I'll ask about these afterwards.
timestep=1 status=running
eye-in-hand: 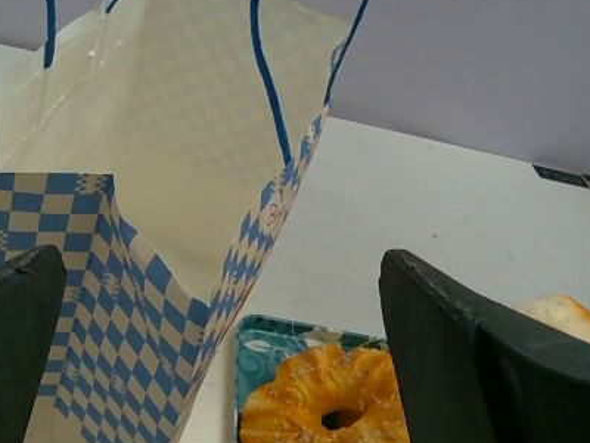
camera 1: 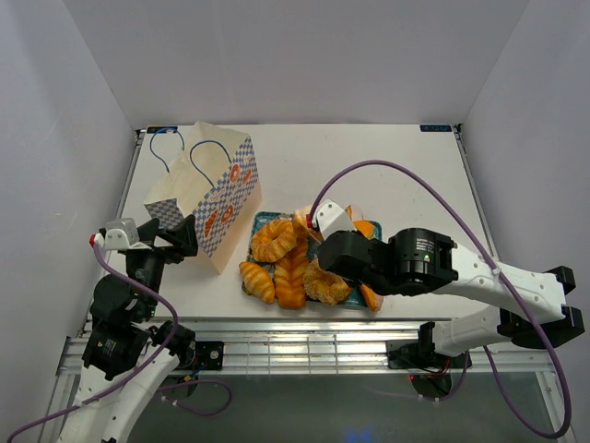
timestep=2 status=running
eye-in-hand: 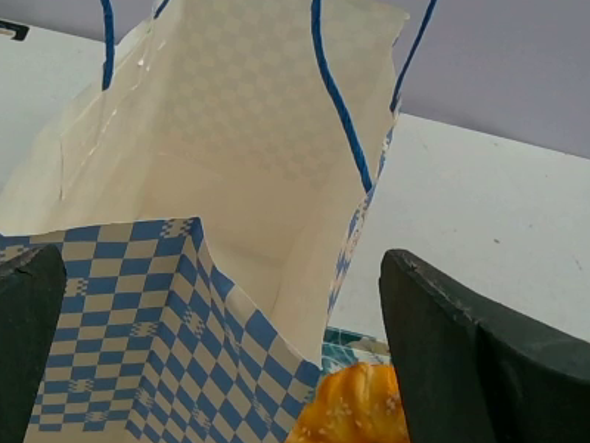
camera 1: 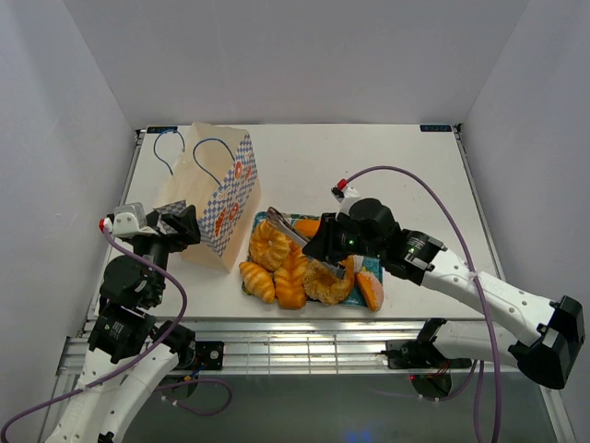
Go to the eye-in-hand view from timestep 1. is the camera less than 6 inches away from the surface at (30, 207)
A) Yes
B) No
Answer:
B
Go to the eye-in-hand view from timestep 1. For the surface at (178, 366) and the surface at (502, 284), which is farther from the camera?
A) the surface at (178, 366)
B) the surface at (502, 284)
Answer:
B
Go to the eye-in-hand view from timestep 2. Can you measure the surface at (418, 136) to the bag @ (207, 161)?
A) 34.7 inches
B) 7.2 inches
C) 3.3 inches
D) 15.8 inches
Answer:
D
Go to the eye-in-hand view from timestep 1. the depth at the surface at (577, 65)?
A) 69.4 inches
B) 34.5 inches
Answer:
B
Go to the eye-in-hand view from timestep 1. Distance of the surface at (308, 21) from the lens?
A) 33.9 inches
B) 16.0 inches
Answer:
B
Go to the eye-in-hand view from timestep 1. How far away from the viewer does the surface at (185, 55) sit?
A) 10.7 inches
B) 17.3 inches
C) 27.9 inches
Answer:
B
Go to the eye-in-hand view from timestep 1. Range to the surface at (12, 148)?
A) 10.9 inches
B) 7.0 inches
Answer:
A
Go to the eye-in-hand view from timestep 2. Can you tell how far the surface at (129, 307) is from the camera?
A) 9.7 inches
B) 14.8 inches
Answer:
A
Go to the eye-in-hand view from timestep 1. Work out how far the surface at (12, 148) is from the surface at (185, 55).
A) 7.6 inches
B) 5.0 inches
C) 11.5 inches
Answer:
A
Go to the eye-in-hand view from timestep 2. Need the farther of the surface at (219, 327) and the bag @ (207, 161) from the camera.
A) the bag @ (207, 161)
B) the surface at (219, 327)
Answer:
A
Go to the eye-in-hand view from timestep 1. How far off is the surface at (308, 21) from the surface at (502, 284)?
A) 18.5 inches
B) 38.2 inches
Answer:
A
